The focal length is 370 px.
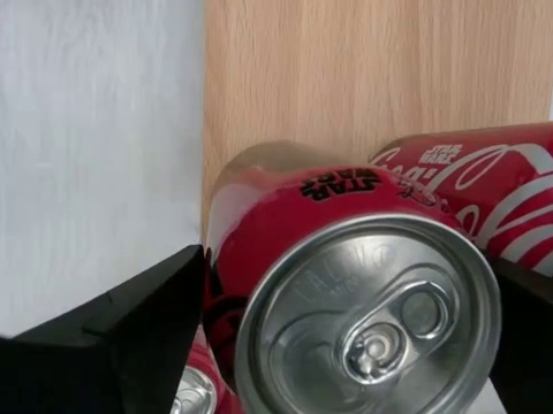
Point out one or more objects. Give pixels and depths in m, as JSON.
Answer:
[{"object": "Coca-Cola can", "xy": [369, 311], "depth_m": 0.074}]

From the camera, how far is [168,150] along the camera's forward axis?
0.32m

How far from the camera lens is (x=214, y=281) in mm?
84

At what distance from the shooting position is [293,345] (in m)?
0.07

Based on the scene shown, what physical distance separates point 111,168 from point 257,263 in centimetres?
27.6

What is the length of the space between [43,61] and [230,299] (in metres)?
0.31

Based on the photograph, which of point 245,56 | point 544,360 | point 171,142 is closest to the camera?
point 544,360

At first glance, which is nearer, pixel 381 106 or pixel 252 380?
pixel 252 380

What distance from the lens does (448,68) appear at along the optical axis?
0.616ft

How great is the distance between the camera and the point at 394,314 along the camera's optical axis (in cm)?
7.5

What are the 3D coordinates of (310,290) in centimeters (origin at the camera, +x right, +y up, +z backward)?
(0.7, -1.6, -7.3)

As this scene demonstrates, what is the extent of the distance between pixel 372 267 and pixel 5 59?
339 mm

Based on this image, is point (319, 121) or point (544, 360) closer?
point (544, 360)

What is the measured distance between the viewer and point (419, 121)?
0.621 ft

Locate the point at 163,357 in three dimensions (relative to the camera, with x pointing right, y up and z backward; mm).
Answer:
(-25, -33, -82)

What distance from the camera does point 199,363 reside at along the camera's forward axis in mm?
227

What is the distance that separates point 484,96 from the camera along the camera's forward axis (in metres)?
0.19

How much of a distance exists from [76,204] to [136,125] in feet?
0.27
